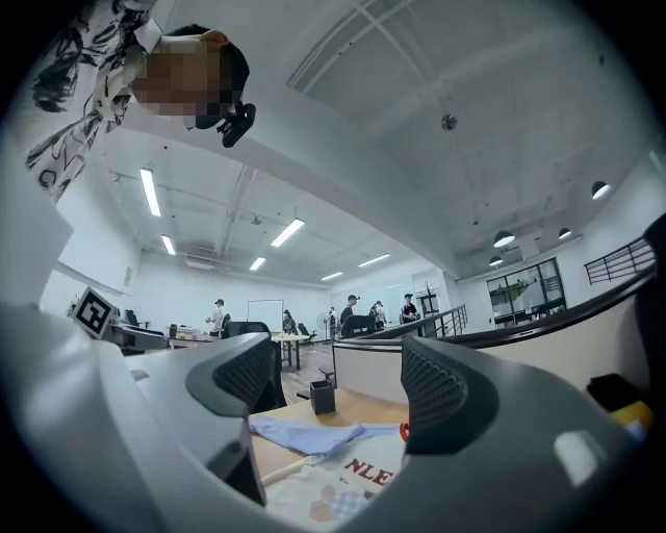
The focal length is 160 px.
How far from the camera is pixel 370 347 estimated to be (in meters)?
0.706

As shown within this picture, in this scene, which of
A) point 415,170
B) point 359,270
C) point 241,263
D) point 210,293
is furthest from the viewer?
point 359,270

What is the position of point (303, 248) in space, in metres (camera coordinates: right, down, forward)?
(-1.012, -0.404, 5.389)

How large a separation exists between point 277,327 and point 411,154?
490.4cm

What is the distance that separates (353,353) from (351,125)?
2.660 metres

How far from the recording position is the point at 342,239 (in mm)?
5065

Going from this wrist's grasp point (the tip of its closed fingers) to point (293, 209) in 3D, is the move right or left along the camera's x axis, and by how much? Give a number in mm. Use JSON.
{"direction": "left", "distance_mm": 888}

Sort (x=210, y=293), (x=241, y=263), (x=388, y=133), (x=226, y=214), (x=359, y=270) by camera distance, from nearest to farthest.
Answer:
(x=388, y=133) → (x=226, y=214) → (x=210, y=293) → (x=241, y=263) → (x=359, y=270)

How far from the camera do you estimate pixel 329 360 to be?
3.699 metres

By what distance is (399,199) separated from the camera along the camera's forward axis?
215.5 cm

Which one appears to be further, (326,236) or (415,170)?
(326,236)

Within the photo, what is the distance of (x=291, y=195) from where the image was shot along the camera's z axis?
3114mm

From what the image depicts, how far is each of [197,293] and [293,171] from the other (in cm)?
553.0

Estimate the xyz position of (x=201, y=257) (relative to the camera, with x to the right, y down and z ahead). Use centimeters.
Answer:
(-435.7, -7.3, 433.9)

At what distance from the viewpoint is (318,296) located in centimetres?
646.9

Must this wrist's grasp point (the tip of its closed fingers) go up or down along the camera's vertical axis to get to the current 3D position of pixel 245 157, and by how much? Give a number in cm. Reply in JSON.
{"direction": "up", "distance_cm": 74.0}

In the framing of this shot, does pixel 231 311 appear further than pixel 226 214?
Yes

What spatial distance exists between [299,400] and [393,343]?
80.53 inches

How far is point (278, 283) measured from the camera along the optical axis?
6056mm

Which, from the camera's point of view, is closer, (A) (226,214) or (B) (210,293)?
(A) (226,214)

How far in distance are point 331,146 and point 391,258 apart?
4.965 meters

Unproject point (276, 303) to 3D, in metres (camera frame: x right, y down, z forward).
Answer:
(-1.580, 1.226, 4.195)

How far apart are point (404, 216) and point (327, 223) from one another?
242.8 centimetres

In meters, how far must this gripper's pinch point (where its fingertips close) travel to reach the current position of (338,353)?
0.874

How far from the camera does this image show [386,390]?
57.1 cm

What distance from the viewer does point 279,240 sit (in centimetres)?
332.5

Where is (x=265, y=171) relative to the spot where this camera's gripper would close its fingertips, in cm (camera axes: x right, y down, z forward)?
(-47.6, -69.7, 89.8)
